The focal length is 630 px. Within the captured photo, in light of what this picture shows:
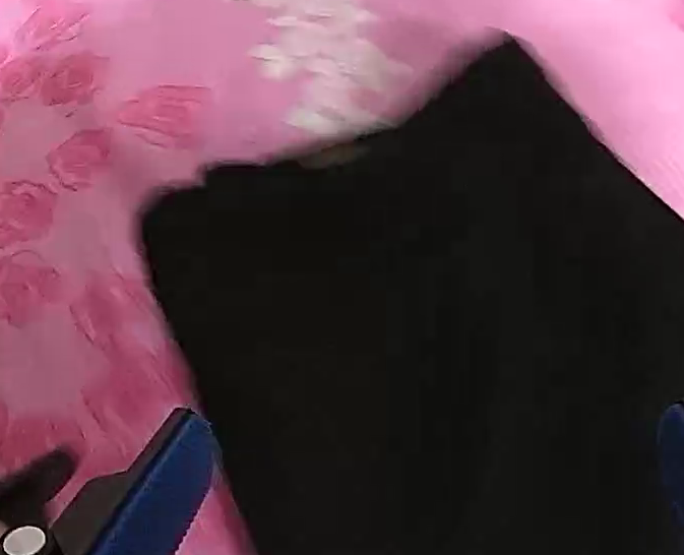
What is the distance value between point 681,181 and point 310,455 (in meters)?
0.219

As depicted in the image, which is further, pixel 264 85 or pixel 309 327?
pixel 264 85

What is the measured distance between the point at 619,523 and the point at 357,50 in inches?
9.59

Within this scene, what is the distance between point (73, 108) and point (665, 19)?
34.0cm

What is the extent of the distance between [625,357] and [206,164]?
0.610 ft

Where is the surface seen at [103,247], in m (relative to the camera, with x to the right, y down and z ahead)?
(-0.097, -0.011, 0.245)

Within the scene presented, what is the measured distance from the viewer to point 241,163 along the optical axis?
0.260 meters

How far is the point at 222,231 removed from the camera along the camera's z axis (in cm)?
23.7

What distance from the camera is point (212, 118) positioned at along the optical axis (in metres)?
0.278

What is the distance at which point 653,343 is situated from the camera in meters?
0.211

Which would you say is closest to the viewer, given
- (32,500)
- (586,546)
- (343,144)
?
(32,500)

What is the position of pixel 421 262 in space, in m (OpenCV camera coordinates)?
(0.029, -0.005, 0.231)

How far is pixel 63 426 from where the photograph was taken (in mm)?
210

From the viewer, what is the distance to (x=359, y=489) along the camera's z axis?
0.198 m

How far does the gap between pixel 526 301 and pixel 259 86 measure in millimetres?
159

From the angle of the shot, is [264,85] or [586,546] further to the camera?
[264,85]

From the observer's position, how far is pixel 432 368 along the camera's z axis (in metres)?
0.214

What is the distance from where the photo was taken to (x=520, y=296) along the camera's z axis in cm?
22.5

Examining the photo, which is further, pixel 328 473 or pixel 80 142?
pixel 80 142

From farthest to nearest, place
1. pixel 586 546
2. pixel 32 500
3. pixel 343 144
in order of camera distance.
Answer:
pixel 343 144 > pixel 586 546 > pixel 32 500

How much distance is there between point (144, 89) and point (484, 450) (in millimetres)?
219

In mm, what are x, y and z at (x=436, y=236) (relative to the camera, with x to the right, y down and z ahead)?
(35, -15, 235)

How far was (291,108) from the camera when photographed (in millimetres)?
283
